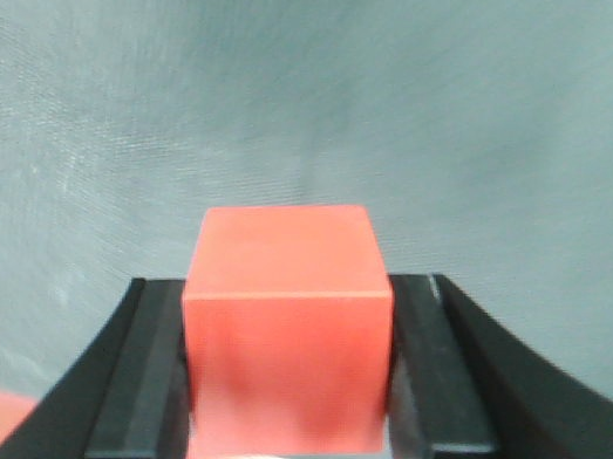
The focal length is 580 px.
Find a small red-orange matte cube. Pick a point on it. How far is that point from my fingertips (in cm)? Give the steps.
Where the fingertips would meet: pixel (282, 301), depth: about 12.0 cm
Small red-orange matte cube: pixel (287, 297), depth: about 9.2 cm
Ahead = object depth - fingertip depth = 9.2 - 12.0 = -2.8 cm
Right of the fingertips: about 0.1 cm
Down from the fingertips: about -0.8 cm
Total distance = sqrt(ahead^2 + right^2 + down^2) = sqrt((-2.8)^2 + 0.1^2 + (-0.8)^2) = 2.9 cm
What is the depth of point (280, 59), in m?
0.194
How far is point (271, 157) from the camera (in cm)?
20.2
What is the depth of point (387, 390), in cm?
10.0
